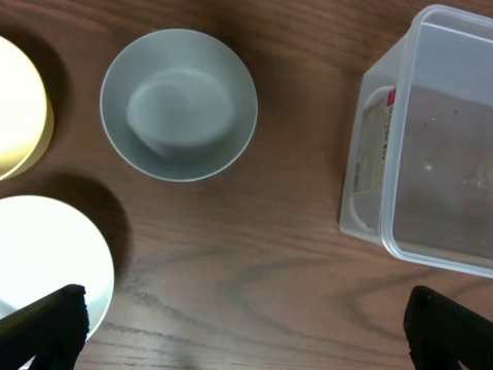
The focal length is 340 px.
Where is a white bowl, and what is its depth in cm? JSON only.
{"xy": [24, 248], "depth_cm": 27.3}
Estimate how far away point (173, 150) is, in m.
0.298
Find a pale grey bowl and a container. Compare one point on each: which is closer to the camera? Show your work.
Pale grey bowl: pixel (179, 96), depth ≈ 30.1 cm
Container: pixel (455, 198), depth ≈ 33.7 cm
Compare the depths: 30.1 < 33.7
Closer: pale grey bowl
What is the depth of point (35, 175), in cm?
28.0
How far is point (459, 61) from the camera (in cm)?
29.0
